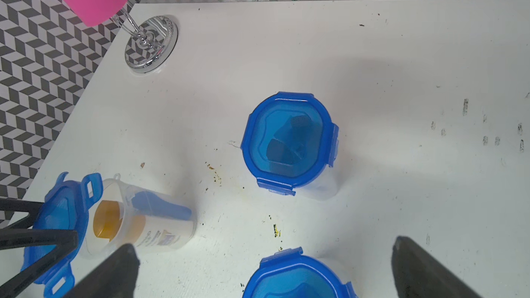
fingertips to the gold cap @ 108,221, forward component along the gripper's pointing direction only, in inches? 6.2 in.
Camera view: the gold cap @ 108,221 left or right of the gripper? Left.
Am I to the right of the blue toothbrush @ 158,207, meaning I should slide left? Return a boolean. True
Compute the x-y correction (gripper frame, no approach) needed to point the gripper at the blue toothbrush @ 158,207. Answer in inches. 4.7 in left, 6.2 in down.
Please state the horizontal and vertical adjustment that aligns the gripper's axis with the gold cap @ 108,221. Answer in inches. 7.0 in left, 6.4 in down.
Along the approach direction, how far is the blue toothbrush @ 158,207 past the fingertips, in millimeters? 173 mm.
